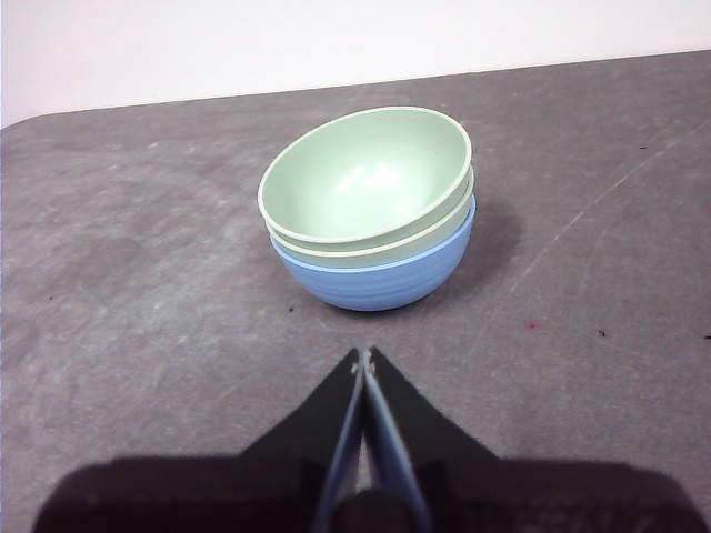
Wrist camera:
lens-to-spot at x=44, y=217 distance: 22 in
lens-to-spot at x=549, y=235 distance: 14 in
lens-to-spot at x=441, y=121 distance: 13 in
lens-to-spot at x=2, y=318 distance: 16 in
